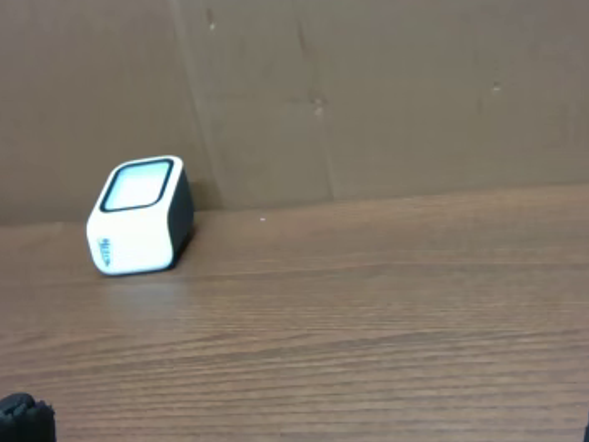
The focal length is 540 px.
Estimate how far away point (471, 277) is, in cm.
45.9
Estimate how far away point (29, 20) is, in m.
0.65
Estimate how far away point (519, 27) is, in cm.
53.0
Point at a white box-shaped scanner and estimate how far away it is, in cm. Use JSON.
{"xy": [139, 227], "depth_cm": 54.9}
